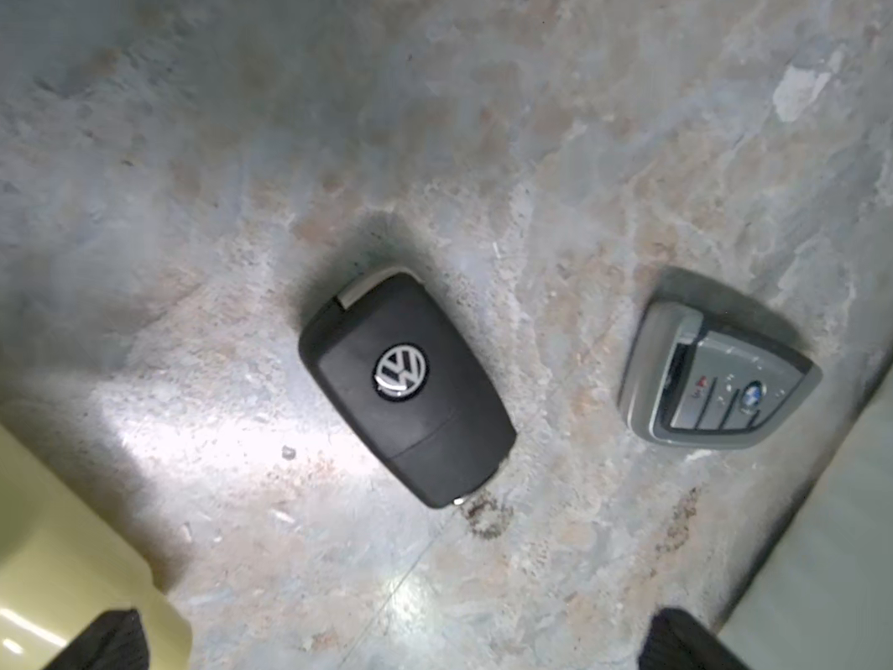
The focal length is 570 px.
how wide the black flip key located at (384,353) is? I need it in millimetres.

Approximately 32 mm.

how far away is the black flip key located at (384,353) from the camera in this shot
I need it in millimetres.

Approximately 126 mm.

